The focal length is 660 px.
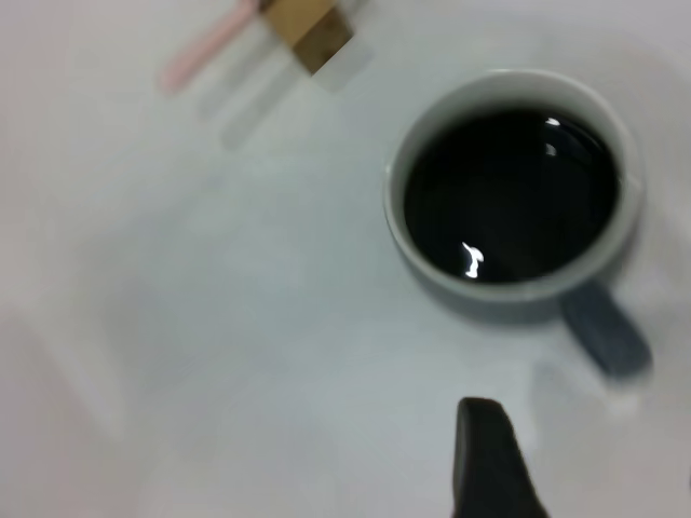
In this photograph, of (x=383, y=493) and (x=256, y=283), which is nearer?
(x=383, y=493)

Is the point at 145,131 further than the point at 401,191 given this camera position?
Yes

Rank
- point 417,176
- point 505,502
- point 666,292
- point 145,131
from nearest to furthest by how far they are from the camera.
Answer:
point 505,502 < point 666,292 < point 417,176 < point 145,131

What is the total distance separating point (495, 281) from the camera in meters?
0.322

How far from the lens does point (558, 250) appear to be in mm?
317

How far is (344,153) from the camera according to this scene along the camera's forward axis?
366 mm

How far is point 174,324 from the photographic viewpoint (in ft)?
1.240

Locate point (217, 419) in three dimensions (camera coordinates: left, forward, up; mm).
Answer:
(67, 360, -85)

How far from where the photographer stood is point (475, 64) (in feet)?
1.158

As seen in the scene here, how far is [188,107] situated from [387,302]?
0.582ft

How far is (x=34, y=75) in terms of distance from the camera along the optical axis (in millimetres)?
451

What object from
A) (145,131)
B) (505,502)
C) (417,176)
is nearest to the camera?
(505,502)

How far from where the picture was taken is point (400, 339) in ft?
1.096

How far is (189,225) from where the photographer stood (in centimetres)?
38.7

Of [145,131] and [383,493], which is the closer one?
[383,493]

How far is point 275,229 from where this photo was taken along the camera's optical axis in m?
0.370

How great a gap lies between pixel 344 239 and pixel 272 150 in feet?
0.233

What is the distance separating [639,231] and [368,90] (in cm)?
16.0

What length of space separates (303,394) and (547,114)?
18.9 centimetres

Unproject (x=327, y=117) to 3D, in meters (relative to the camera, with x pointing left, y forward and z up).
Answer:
(0.007, 0.374, 0.084)

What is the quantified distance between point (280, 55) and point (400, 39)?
7.3 cm

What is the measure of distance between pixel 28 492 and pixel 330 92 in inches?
11.51

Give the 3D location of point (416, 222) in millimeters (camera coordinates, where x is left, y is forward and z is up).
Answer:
(-40, 340, 22)
